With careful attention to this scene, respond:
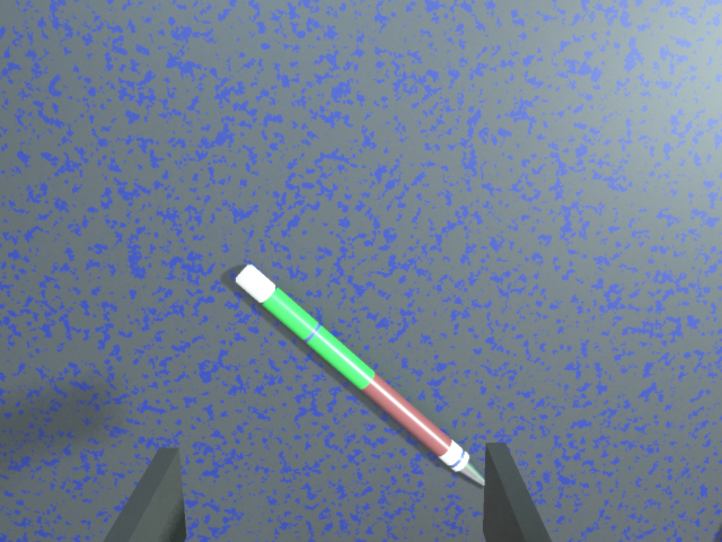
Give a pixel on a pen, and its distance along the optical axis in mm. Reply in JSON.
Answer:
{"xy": [357, 372], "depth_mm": 241}

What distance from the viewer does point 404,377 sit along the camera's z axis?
0.824 ft

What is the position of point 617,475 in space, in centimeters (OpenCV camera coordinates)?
(10.4, 8.3, 26.5)

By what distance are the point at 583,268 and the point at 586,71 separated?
0.231 feet

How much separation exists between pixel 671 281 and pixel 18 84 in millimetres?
244

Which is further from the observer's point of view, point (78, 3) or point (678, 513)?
point (678, 513)

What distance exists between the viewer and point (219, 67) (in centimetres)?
22.1

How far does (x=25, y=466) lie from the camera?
0.26 meters

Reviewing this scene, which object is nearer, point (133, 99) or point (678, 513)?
point (133, 99)

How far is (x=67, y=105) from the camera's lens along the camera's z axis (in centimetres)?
22.3

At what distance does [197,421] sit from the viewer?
25.3cm

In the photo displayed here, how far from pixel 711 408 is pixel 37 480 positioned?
0.881 feet

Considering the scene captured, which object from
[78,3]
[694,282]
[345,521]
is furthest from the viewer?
[345,521]

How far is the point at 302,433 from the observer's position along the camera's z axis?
0.26 m

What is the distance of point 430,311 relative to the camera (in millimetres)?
245

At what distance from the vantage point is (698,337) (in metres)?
0.25

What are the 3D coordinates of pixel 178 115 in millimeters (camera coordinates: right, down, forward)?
(-63, -54, 225)

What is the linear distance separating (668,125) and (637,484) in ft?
0.47
